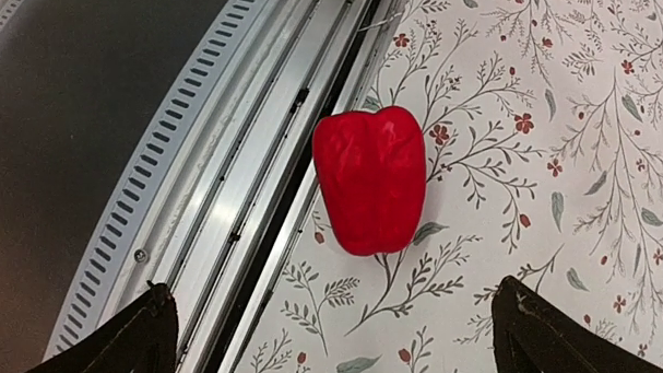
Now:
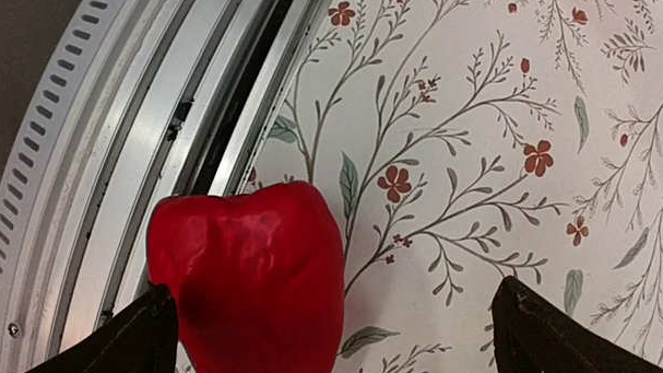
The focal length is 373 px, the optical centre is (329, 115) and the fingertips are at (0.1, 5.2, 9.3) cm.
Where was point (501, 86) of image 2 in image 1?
[498, 82]
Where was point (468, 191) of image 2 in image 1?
[482, 140]
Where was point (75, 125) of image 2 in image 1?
[219, 97]
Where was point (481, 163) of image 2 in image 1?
[489, 124]
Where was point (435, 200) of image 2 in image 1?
[463, 144]
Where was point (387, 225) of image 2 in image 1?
[436, 158]
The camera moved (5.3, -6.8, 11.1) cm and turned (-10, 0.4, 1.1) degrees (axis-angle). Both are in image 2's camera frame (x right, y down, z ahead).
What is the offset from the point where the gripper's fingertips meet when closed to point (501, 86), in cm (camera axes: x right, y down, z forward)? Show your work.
In image 1: (498, 82)
Lens distortion: large, but it has little effect on this depth
With the camera's turn undone = (498, 82) rotated by (10, -0.4, -1.1) degrees = (499, 12)
Disparity in y = 12 - 86 = -74 px
Pixels from centre = 12 - 115 = -103 px
Depth = (focal length · move down - pixels from centre · move ahead) / disparity = (373 · (-6.8) - (-103) · 11.1) / (-74) = (-2536.4 - (-1143.3)) / (-74) = -1393.1 / (-74) = 18.8 cm
Right of the camera ≈ 9.4 cm
Down from the camera ≈ -1.5 cm
From the fingertips = (right, down, depth) - fingertips = (9.4, -1.5, 18.8) - (0.1, 5.2, 9.3) = (9.3, -6.7, 9.5) cm
Is that point where the fingertips would close? no
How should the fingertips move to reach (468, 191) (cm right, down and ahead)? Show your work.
In image 1: (482, 140)
Lens distortion: small
With the camera's turn undone = (482, 140) rotated by (10, -0.4, -1.1) degrees = (479, 72)
Disparity in y = 72 - 191 = -119 px
Pixels from centre = 72 - 115 = -43 px
Depth = (focal length · move down - pixels from centre · move ahead) / disparity = (373 · (-6.8) - (-43) · 11.1) / (-119) = (-2536.4 - (-477.3)) / (-119) = -2059.1 / (-119) = 17.3 cm
Right of the camera ≈ 6.8 cm
Down from the camera ≈ 3.8 cm
From the fingertips = (right, down, depth) - fingertips = (6.8, 3.8, 17.3) - (0.1, 5.2, 9.3) = (6.7, -1.4, 8.0) cm
Is that point where the fingertips would close? no
